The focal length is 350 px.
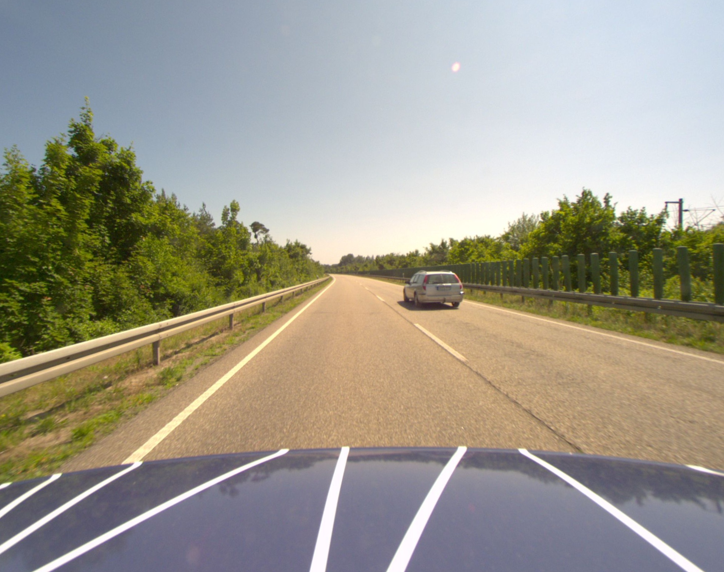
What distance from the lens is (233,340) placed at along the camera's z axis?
887 centimetres

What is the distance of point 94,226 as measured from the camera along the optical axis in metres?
11.3

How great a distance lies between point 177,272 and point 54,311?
6314mm

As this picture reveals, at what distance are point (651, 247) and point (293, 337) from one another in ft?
58.6

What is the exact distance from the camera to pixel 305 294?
1038 inches

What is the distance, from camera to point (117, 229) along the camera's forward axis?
40.3 feet

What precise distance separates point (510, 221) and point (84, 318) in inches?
1596

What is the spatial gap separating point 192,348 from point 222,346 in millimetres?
734

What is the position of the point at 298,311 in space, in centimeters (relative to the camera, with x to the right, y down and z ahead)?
(-280, 110, 1497)

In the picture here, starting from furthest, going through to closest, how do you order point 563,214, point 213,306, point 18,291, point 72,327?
point 563,214 → point 213,306 → point 72,327 → point 18,291

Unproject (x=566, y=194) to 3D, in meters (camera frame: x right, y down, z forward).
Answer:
(17.26, -7.81, 30.07)

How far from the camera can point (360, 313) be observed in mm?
13604

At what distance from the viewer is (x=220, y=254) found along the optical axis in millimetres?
20507

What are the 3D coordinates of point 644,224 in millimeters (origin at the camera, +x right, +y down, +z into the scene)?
(14080, -3110, 17948)

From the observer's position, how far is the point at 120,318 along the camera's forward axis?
968 cm

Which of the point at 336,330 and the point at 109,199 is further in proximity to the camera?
the point at 109,199

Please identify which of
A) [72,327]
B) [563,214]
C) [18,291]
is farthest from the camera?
[563,214]

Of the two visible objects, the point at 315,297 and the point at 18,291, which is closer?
the point at 18,291

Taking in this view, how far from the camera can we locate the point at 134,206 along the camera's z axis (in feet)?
41.2

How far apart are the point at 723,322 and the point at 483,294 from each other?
5070 mm

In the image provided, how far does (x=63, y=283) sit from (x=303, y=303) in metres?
11.9

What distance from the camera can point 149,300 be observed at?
11385 millimetres

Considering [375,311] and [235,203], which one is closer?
[375,311]
